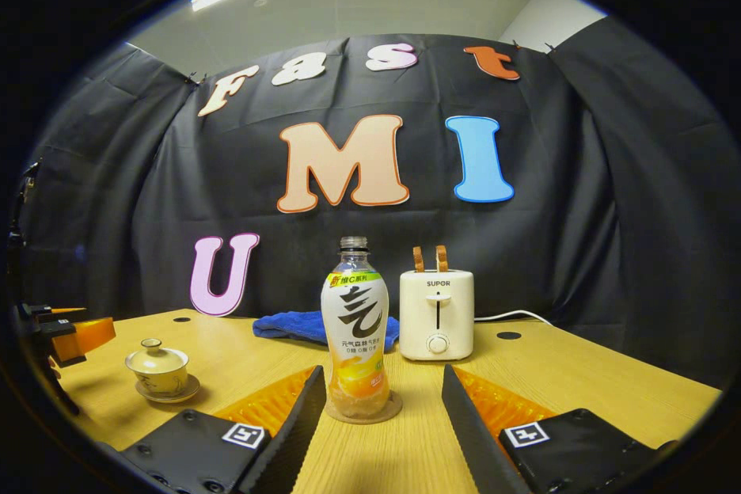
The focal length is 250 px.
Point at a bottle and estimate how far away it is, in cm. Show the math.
Pixel: (355, 326)
Opposite edges: (325, 328), (386, 327)
Size in pixels = √((386 − 325)² + (328 − 327)²) = 61 px
Physical size ≈ 5.7 cm
Distance = focal length × physical size ÷ size in pixels = 250 × 5.7 ÷ 61 = 23.4 cm
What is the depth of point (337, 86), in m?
0.693
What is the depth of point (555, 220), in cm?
59.7
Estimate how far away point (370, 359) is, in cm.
22.8
